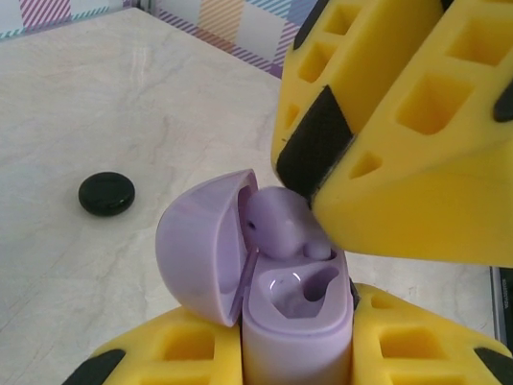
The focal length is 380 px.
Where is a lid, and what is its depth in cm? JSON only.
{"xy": [206, 263], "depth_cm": 6.0}
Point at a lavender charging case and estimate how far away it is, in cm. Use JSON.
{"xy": [293, 301], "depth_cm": 7.2}
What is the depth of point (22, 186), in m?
0.349
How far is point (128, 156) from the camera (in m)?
0.421
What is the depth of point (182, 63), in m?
0.609
